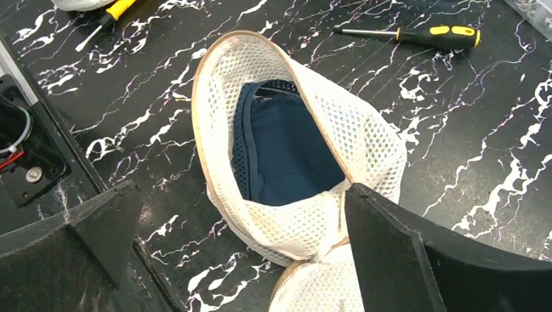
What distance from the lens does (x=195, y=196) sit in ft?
1.26

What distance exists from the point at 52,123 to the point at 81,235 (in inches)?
16.68

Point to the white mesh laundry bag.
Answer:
[362,143]

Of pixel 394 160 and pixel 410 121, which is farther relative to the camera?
pixel 410 121

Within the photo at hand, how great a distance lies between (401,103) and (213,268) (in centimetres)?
25.9

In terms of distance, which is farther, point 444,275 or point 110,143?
point 110,143

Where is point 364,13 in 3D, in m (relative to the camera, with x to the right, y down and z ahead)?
(0.109, -0.177, 0.454)

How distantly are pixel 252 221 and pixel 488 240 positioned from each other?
8.51 inches

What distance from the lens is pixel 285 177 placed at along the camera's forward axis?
345mm

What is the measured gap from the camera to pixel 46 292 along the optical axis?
8.1cm

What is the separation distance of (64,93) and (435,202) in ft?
1.50

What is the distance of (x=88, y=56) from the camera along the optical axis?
0.48m

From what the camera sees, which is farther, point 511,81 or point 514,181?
point 511,81

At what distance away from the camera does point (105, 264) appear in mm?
112

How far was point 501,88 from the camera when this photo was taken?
393mm

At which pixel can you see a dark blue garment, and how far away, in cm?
[281, 151], 33.9 cm

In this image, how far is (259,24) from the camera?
0.47m

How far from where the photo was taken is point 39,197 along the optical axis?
40.8 centimetres

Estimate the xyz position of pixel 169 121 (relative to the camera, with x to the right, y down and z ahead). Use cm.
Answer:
(-12.5, -4.1, 42.6)
